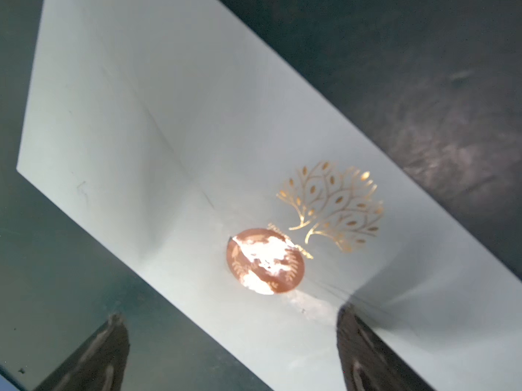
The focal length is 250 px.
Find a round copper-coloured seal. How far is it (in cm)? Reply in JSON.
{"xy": [266, 261], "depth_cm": 9.5}
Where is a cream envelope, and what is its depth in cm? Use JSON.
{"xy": [175, 123], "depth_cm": 8.5}
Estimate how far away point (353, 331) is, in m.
0.088
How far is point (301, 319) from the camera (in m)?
0.102
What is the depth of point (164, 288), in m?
0.122
